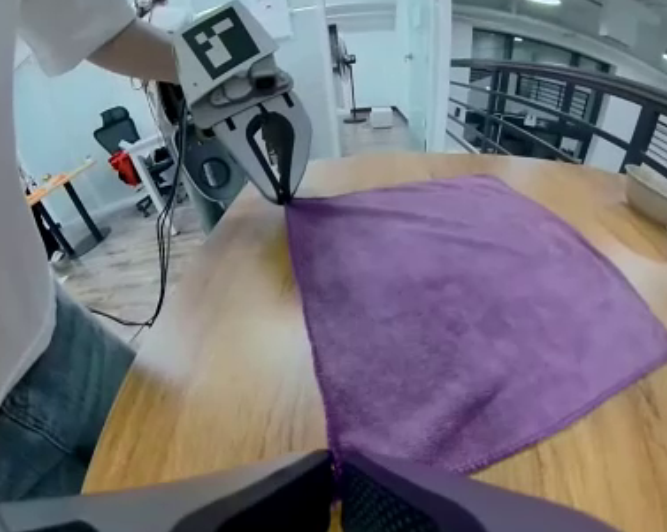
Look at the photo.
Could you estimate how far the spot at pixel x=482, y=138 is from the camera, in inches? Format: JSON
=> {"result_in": 74.4}
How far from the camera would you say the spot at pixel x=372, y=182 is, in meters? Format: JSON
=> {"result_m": 0.343}
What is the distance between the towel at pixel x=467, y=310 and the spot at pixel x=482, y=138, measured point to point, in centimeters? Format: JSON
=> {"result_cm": 228.1}
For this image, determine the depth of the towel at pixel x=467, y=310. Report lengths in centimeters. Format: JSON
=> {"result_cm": 16.5}
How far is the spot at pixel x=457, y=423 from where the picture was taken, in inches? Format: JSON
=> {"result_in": 4.3}
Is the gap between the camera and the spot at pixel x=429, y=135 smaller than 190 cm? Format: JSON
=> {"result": false}
